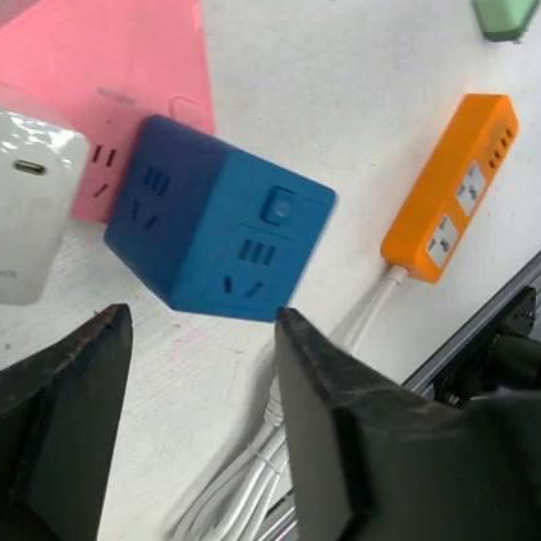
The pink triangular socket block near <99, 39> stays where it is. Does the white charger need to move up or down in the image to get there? up
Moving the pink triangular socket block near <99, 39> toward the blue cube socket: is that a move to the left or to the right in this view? right
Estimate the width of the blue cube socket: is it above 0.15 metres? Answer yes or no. no
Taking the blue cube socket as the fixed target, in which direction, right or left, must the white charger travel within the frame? right
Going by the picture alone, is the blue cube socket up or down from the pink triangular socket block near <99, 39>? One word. down
